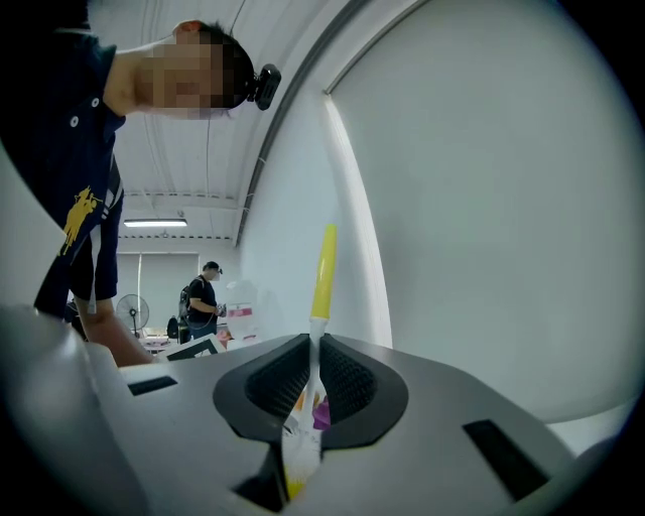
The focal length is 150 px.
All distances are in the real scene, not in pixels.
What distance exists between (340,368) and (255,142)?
5.909ft

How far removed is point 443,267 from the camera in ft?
0.965

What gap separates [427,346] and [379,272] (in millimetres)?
244

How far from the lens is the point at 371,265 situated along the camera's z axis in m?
0.451

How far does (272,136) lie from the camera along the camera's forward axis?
1.214 metres

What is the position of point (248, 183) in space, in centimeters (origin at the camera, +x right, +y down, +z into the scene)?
(-96.7, -95.0, 177.0)

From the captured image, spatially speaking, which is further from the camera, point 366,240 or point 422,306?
point 366,240

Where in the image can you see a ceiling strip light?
(154, 223)

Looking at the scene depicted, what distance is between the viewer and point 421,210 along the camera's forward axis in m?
0.337

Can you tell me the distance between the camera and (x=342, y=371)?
7.4 centimetres

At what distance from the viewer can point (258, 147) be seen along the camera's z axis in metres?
1.303

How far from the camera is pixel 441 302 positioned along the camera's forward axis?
11.55 inches

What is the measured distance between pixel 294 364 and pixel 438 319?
373 millimetres

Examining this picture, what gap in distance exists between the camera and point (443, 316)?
0.285 meters

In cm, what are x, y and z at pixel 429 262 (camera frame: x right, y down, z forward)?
(25.9, 1.5, 32.3)

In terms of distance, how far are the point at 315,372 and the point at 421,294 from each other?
350 millimetres

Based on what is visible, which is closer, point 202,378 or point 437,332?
point 202,378

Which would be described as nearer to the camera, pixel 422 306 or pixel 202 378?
pixel 202 378
